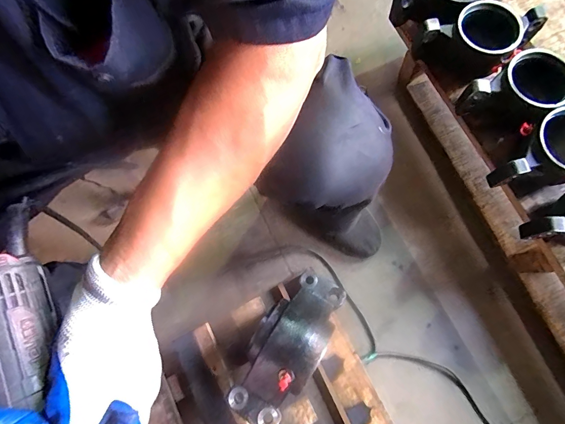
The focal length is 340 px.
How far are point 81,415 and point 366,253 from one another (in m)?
0.53

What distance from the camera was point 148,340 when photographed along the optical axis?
284mm

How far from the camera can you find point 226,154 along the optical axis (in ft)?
0.78

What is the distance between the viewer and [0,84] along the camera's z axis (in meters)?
0.25

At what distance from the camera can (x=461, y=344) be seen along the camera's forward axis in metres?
0.66

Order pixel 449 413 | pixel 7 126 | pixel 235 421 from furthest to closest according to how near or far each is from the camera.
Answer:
pixel 449 413 → pixel 235 421 → pixel 7 126

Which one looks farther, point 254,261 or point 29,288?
point 254,261

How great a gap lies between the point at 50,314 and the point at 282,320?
0.938ft

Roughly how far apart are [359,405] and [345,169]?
45.5cm

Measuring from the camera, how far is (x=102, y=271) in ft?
0.80

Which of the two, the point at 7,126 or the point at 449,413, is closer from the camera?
the point at 7,126

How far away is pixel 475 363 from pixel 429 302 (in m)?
0.14

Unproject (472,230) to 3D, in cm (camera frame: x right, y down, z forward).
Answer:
(40.9, 4.0, 69.9)

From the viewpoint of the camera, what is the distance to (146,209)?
24.5 centimetres

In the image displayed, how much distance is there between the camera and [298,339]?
18.65 inches

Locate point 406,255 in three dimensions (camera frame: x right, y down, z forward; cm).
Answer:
(26.5, 9.2, 70.7)

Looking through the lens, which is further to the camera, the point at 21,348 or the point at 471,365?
the point at 471,365

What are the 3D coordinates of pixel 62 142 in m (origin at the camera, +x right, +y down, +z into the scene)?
(-0.186, -0.060, 0.302)

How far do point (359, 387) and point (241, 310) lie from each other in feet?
0.76

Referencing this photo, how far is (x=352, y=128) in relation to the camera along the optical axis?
26.3cm

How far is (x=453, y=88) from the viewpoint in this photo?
2.076 ft

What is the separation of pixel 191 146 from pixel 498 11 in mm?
673

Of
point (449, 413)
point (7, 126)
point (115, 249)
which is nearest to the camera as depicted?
point (115, 249)
